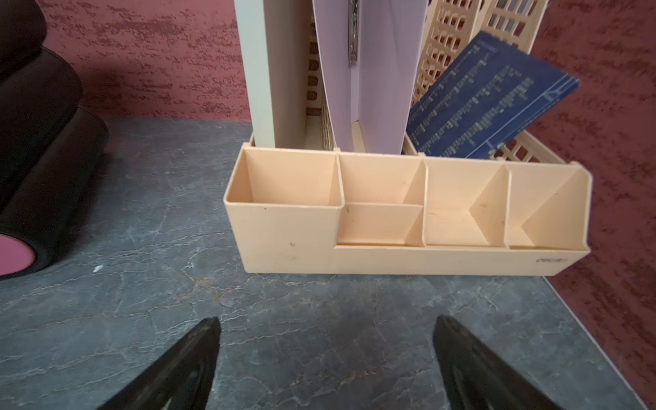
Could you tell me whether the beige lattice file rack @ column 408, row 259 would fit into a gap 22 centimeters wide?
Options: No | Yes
Yes
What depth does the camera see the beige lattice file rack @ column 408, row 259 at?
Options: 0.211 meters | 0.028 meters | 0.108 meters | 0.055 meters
0.211 meters
